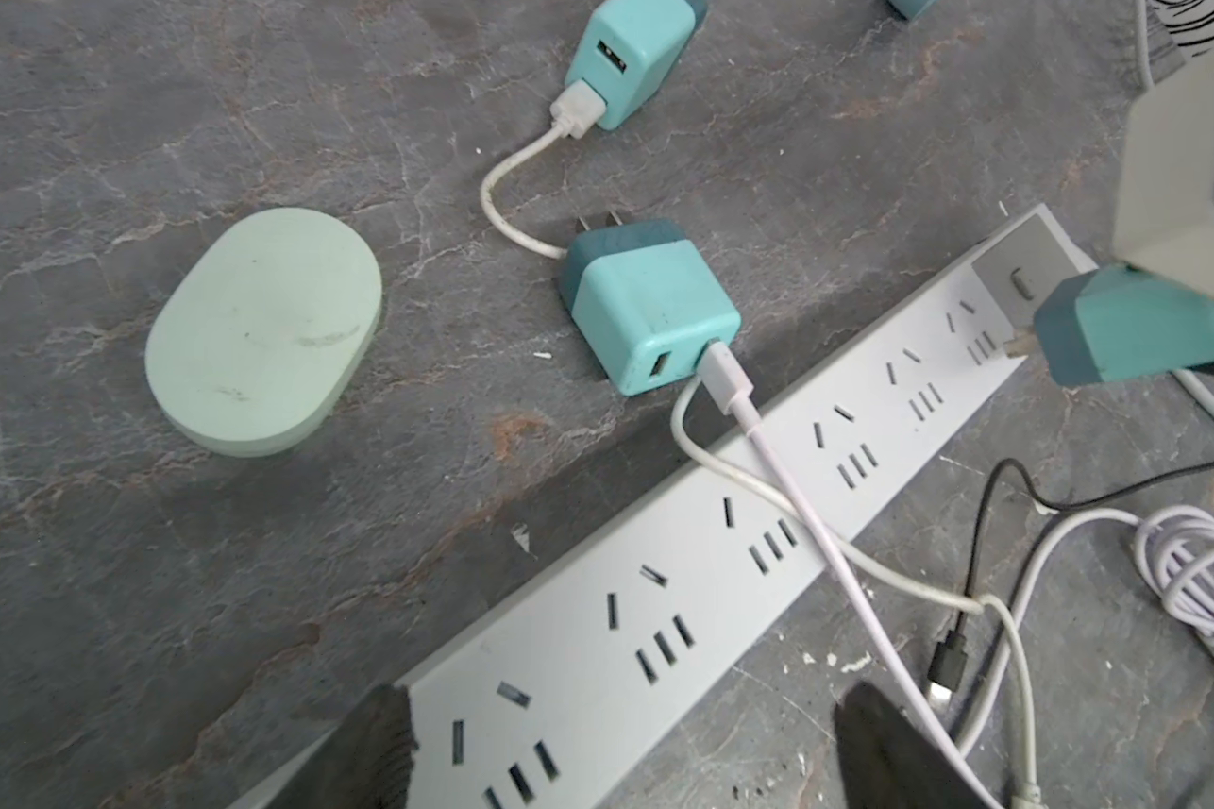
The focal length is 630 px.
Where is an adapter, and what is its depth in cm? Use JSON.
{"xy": [648, 303], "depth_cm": 18.6}
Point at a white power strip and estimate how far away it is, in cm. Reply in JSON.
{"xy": [572, 677], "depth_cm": 14.3}
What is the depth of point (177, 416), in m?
0.136
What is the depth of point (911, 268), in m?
0.290
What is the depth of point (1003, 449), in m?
0.273
